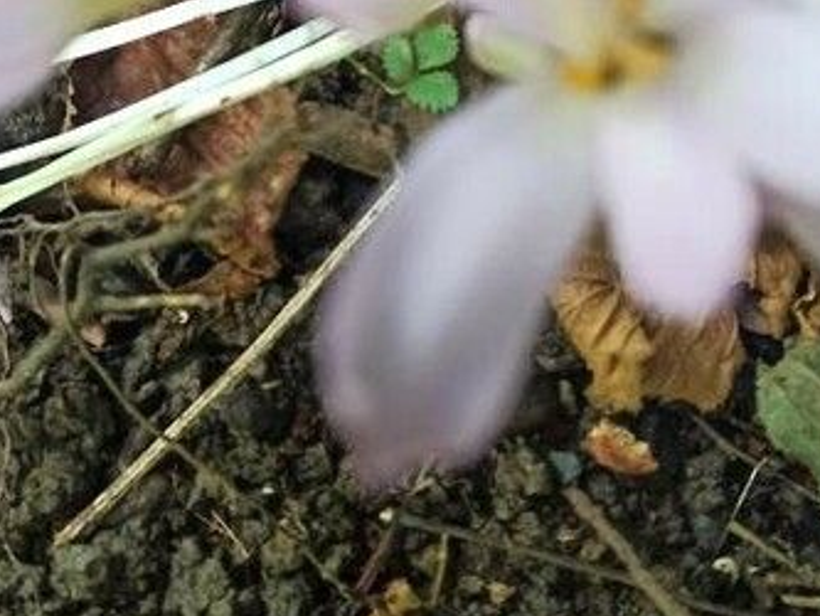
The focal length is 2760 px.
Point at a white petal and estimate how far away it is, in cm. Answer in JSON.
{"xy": [451, 289], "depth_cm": 28.5}
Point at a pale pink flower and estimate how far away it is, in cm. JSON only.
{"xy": [661, 33], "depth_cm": 30.2}
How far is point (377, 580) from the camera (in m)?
0.471
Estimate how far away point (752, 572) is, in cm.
46.3
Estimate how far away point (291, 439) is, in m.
0.479
